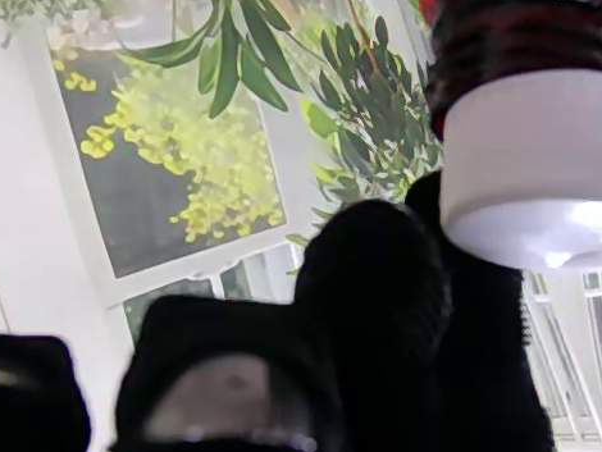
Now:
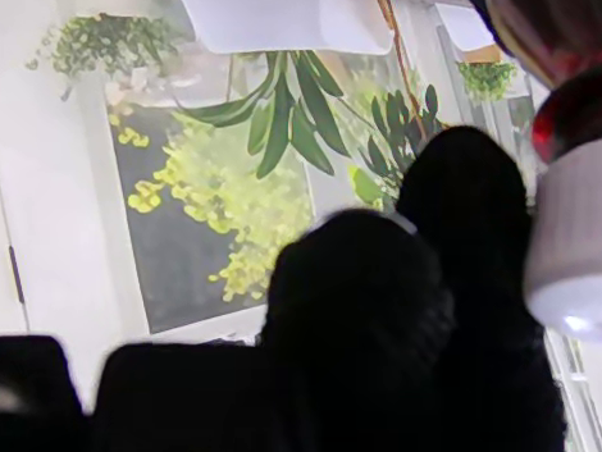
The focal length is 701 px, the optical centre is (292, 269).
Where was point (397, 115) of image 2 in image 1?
[347, 48]
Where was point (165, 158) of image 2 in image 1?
[115, 101]
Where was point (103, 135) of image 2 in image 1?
[48, 81]
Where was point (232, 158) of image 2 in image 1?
[183, 98]
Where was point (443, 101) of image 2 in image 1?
[394, 33]
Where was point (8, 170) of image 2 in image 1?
out of view
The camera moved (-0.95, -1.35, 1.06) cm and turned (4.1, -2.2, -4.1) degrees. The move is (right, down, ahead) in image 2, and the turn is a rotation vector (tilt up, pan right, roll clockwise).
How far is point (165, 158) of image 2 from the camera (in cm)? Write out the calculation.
Match in image 1: (115, 101)
Lens distortion: small
With the camera's turn undone = (115, 101) rotated by (-4.1, 2.2, 4.1) degrees = (156, 143)
Parallax in y = 143 - 158 = -15 px
Pixels from centre = 143 - 269 = -126 px
Depth = (focal length * move down - pixels from centre * move ahead) / parallax = (701 * (-1.35) - (-126) * 1.06) / (-15) = (-946.35 - (-133.56)) / (-15) = -812.79 / (-15) = 54.2 cm
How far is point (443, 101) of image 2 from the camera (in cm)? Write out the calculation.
Match in image 1: (394, 33)
Lens distortion: small
With the camera's turn undone = (394, 33) rotated by (-4.1, 2.2, 4.1) degrees = (434, 95)
Parallax in x = 434 - 443 = -9 px, too small to triangulate
Depth by eye ≈ 91.6 cm
